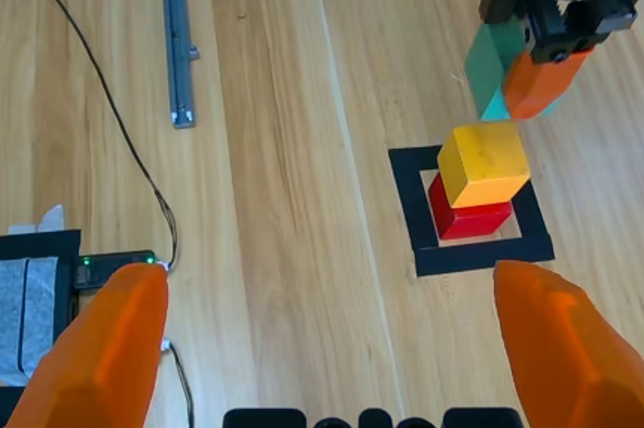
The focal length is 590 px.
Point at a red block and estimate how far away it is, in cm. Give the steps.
Pixel: (476, 222)
Opposite edges: (430, 201), (497, 230)
Size in the image = sqrt((497 - 430)^2 + (230 - 201)^2) = 73 px
Real size: about 5.0 cm
Distance from the camera = focal length * real size / size in the image = 590 * 5.0 / 73 = 40.4 cm
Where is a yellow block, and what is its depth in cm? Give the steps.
Pixel: (482, 162)
Opposite edges: (441, 171), (525, 157)
Size in the image = sqrt((525 - 441)^2 + (171 - 157)^2) = 85 px
Real size: about 5.2 cm
Distance from the camera = focal length * real size / size in the image = 590 * 5.2 / 85 = 36.1 cm
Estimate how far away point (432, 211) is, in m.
0.424
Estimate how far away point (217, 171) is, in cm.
42.7
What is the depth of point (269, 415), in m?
0.082
